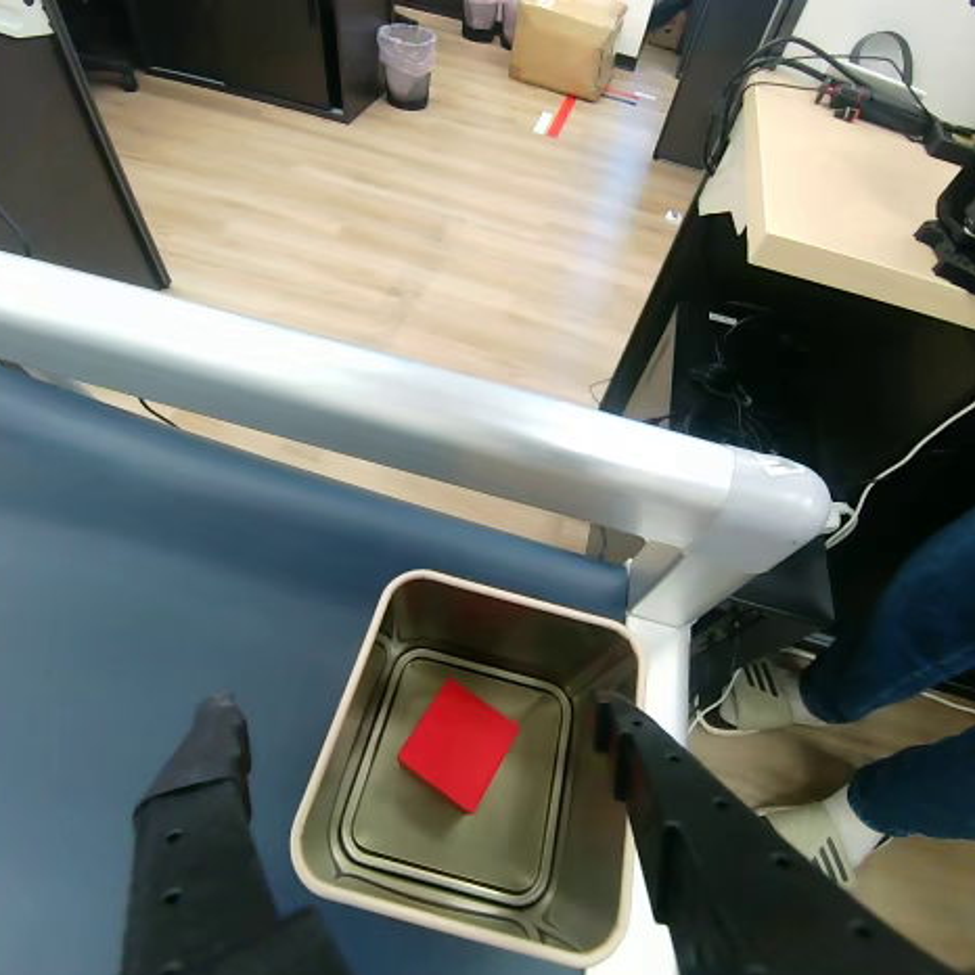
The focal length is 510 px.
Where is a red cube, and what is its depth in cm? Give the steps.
Pixel: (461, 741)
Edges: (421, 720), (496, 770)
Size in the image = sqrt((496 - 421)**2 + (770 - 720)**2) = 90 px
Physical size ~ 3.2 cm
Depth = focal length * physical size / size in the image = 510 * 3.2 / 90 = 18.1 cm
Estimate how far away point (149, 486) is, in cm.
24.6
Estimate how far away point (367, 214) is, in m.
1.408
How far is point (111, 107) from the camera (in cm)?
150.2
